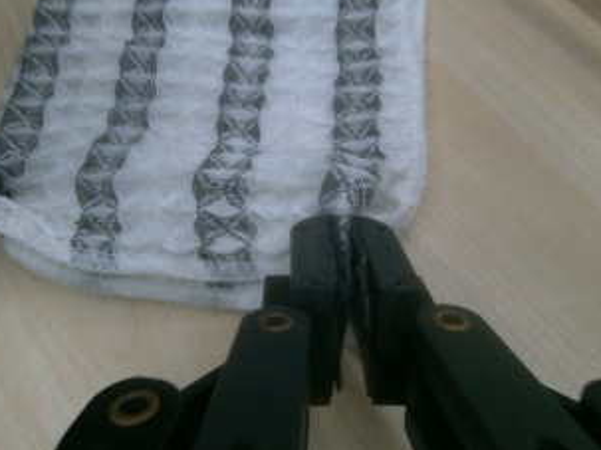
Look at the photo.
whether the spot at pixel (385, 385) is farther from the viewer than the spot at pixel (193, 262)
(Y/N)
N
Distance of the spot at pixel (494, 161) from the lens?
123 mm
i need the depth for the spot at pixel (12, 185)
123 mm
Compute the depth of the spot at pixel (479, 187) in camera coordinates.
120 mm
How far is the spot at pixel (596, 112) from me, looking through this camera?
127 mm
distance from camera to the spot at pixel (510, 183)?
120 mm
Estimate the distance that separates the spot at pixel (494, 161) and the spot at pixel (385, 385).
78 mm
